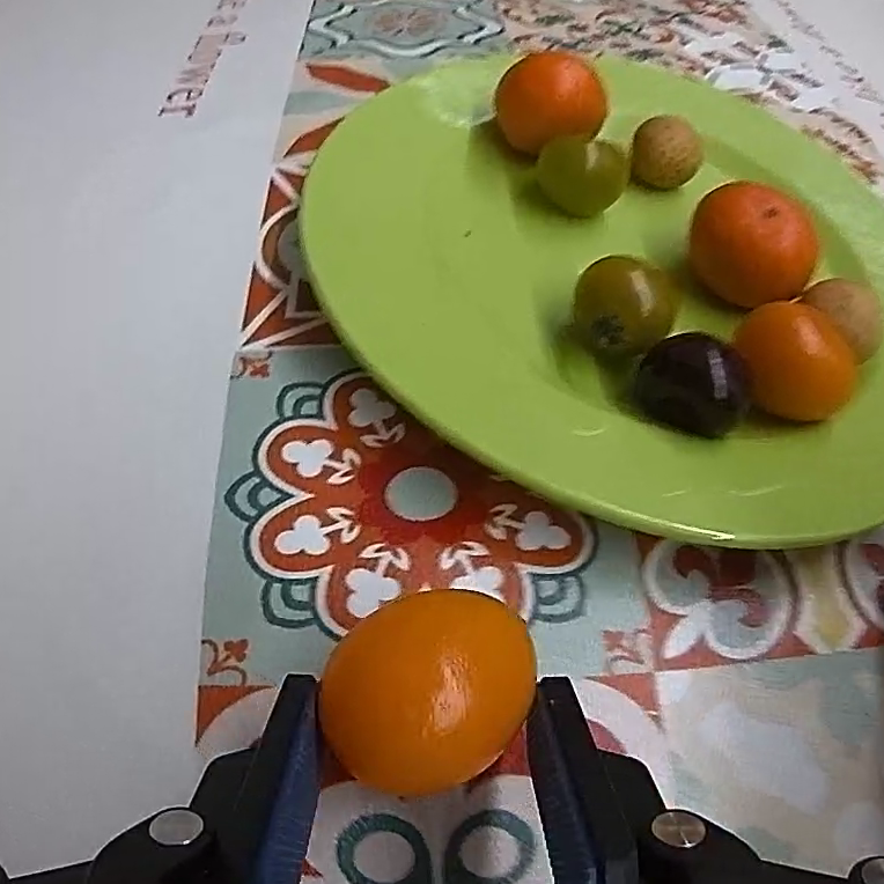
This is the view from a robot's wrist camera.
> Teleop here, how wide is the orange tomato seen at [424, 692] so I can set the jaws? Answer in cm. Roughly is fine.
around 4 centimeters
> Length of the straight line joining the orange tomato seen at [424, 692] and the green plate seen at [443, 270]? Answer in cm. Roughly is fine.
around 13 centimeters
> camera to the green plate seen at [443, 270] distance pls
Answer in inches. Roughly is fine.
around 8 inches
